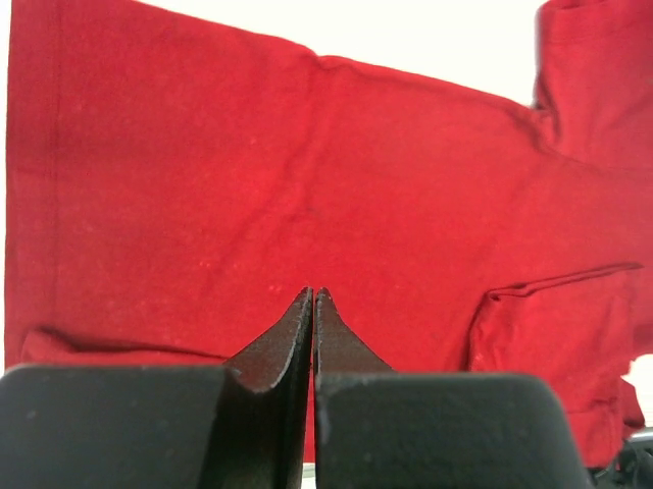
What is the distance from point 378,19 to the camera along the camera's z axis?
29.1 cm

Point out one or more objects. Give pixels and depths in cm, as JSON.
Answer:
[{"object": "red cloth", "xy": [256, 173], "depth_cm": 30.7}]

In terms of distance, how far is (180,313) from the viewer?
328 millimetres

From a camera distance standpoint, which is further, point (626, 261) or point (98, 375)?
point (626, 261)

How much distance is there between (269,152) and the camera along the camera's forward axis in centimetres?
30.4

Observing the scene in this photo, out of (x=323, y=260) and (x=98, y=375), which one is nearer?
(x=98, y=375)

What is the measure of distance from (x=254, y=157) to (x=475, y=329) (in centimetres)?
26.4

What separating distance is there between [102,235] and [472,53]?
1.049 feet

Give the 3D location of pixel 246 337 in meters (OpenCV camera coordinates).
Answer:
(-0.076, 0.078, 0.346)

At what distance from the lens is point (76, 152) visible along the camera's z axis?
0.910 feet

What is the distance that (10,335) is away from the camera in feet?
1.000

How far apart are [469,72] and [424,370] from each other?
0.901 feet

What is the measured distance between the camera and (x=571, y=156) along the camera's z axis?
35.6 cm

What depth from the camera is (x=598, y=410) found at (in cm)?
45.2

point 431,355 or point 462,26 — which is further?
point 431,355

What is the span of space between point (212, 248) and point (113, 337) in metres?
0.111

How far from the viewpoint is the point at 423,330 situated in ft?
1.248

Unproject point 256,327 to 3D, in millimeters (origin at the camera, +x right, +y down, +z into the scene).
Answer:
(-66, 69, 345)
